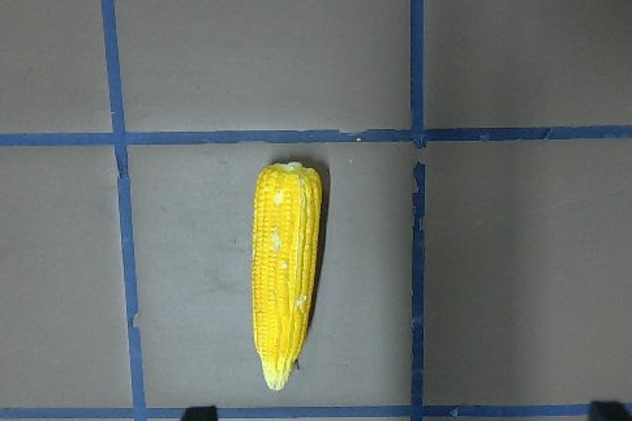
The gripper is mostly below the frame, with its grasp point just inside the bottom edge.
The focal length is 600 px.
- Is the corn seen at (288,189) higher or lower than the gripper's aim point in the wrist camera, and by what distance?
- From the hand camera's perspective, the corn is offset from the gripper centerline by 3.5 cm up.
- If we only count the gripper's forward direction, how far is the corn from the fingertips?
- The gripper's remaining advance to be level with the corn is 30.2 cm.
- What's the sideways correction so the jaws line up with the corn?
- The left-right offset of the corn with respect to the end effector is 6.0 cm left.
